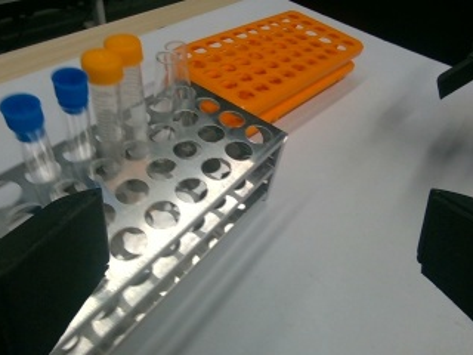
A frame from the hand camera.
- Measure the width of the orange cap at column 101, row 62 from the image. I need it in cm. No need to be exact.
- 2 cm
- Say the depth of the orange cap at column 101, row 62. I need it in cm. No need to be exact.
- 17 cm
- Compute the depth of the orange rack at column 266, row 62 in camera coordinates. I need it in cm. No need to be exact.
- 35 cm
